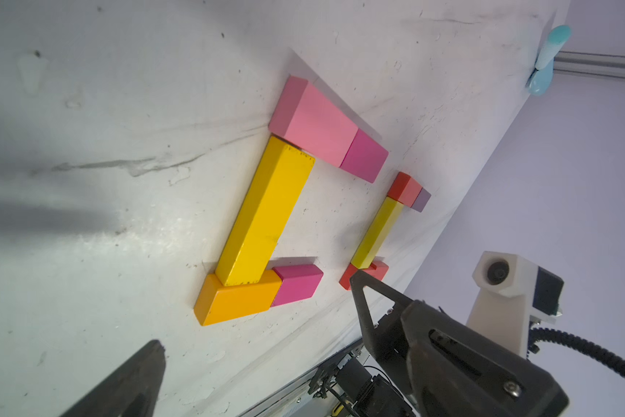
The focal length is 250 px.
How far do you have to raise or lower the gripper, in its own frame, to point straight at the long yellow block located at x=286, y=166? It's 4.8 centimeters up.
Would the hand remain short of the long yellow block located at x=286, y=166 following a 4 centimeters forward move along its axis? yes
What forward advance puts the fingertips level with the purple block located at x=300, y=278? Something like 10.5 centimeters.
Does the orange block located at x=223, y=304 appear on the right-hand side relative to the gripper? no
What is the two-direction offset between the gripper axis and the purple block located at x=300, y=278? It's 1.0 centimeters to the right and 5.4 centimeters down.
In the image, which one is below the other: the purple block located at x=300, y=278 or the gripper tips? The gripper tips appear below the purple block located at x=300, y=278 in the image.
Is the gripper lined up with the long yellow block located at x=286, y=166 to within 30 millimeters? no
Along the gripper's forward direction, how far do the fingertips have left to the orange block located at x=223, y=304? 5.6 centimeters or so.
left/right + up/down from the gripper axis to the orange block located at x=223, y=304 To center the orange block located at x=223, y=304 on the tool axis, the gripper moves 4.2 centimeters to the left and 3.2 centimeters down.
